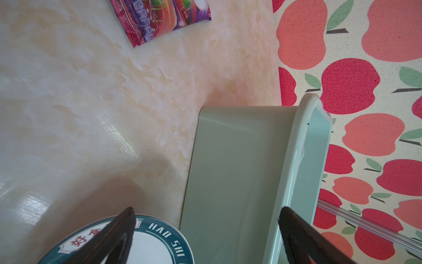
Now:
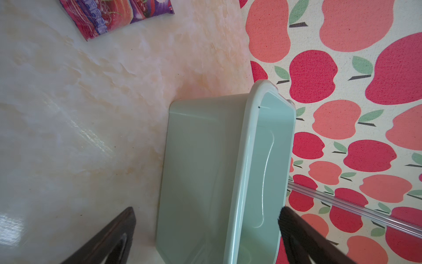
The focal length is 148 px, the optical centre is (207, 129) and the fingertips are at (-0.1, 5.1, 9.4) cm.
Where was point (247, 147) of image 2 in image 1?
[294, 165]
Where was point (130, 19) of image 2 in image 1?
[173, 26]
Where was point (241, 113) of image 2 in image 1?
[286, 128]
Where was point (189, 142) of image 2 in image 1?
[219, 150]
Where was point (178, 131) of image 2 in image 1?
[208, 137]
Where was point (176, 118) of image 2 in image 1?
[206, 125]
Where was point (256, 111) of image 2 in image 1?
[305, 128]
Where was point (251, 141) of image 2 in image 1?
[297, 159]
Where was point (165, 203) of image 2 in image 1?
[189, 208]
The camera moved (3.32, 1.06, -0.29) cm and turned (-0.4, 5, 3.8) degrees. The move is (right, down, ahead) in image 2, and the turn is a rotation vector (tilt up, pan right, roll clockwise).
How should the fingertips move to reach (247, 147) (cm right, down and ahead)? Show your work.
Match in image 1: (294, 165)
Lens distortion: small
With the camera's turn undone = (294, 165) rotated by (0.4, -5, -3.8) degrees = (279, 157)
Parallax in x = 279 - 247 = 32 px
Pixels from centre = 279 - 207 = 72 px
Depth = (focal length * move right - pixels from centre * move ahead) / parallax = (148 * 3.32 - 72 * (-0.29)) / 32 = (491.36 - (-20.88)) / 32 = 512.24 / 32 = 16.0 cm
Right of the camera = (x - centre x) * depth / focal length = (247 - 207) * 16.0 / 148 = 4.3 cm
Down from the camera = (y - centre y) * depth / focal length = (147 - 129) * 16.0 / 148 = 1.9 cm
Offset = (right, down, depth) - fingertips = (4.3, 1.9, 16.0) - (-0.1, 5.1, 9.4) = (4.4, -3.2, 6.6) cm
Would closing now pinch that exact spot? no
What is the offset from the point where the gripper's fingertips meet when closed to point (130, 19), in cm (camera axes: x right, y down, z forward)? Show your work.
Match in image 1: (173, 26)
Lens distortion: small
With the camera's turn undone = (173, 26) rotated by (0.4, -5, -3.8) degrees = (152, 25)
Parallax in x = 152 - 130 = 22 px
Pixels from centre = 152 - 207 = -55 px
Depth = (focal length * move right - pixels from centre * move ahead) / parallax = (148 * 3.32 - (-55) * (-0.29)) / 22 = (491.36 - 15.95) / 22 = 475.41 / 22 = 21.6 cm
Right of the camera: about -11.3 cm
Down from the camera: about -15.1 cm
Offset = (right, down, depth) - fingertips = (-11.3, -15.1, 21.6) - (-0.1, 5.1, 9.4) = (-11.2, -20.2, 12.2) cm
Would closing now pinch that exact spot? no
